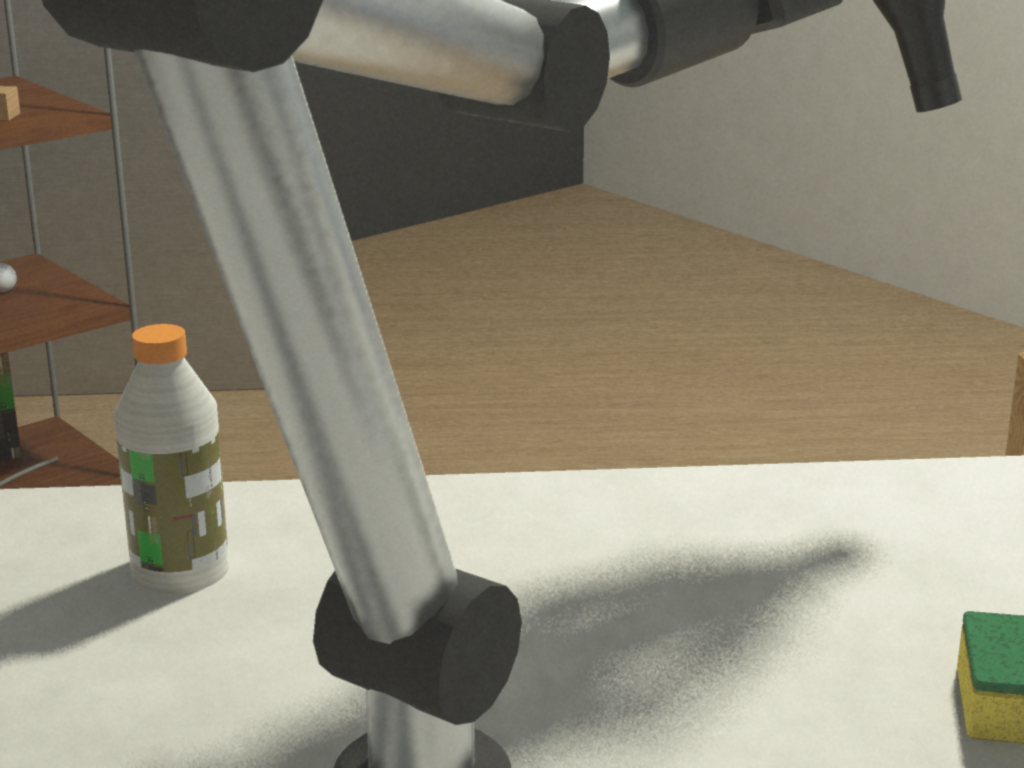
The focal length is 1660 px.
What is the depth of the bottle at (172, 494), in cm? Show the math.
Actual span ~ 16.3 cm
Opposite edges: (157, 324), (182, 592)
Span in pixels = sqrt((182 - 157)**2 + (592 - 324)**2) = 269 px
Distance from the camera = focal length * actual span / span in pixels = 1660 * 16.3 / 269 = 100.6 cm
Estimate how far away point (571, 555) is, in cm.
104.4
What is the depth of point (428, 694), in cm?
72.3
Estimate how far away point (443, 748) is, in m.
0.76
